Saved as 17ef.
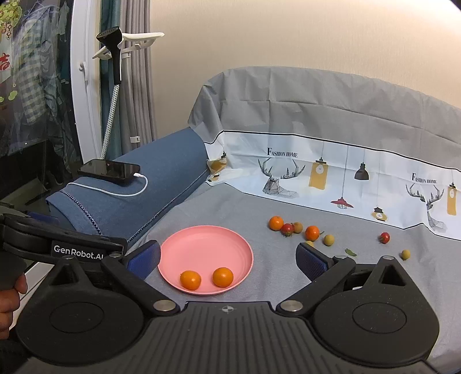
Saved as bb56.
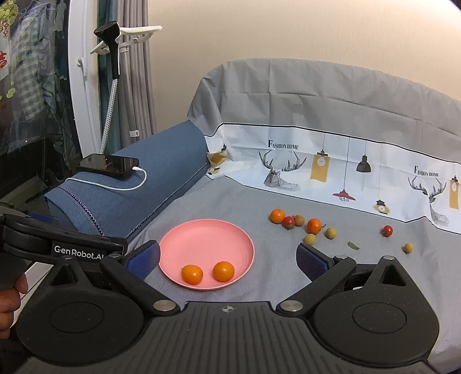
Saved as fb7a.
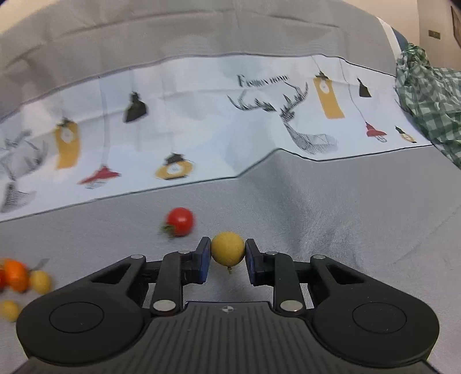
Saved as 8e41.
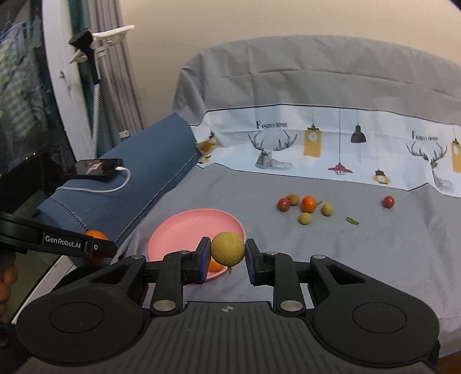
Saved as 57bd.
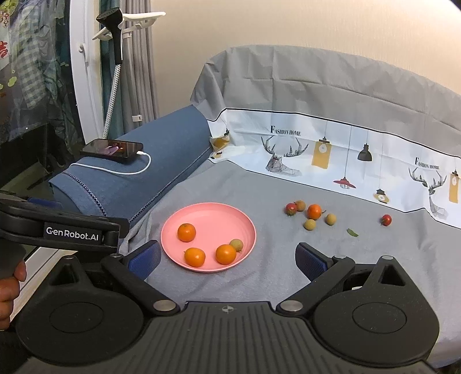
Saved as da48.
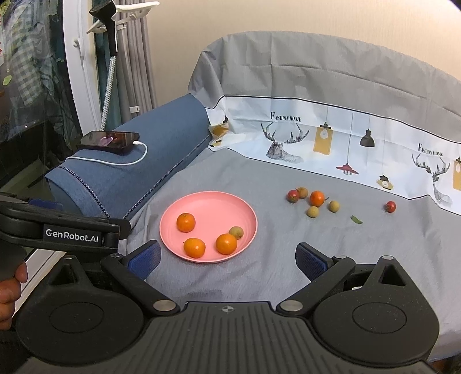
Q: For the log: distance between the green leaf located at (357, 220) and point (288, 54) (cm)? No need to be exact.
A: 61
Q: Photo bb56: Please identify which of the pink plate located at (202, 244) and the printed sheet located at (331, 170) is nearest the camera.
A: pink plate
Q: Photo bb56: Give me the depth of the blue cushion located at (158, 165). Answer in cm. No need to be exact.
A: 55
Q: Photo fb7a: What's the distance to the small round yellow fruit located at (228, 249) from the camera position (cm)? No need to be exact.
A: 12
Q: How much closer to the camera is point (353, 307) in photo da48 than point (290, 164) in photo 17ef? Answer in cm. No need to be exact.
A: 73
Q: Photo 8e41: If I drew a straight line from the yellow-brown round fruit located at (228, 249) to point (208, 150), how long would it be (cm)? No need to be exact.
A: 72
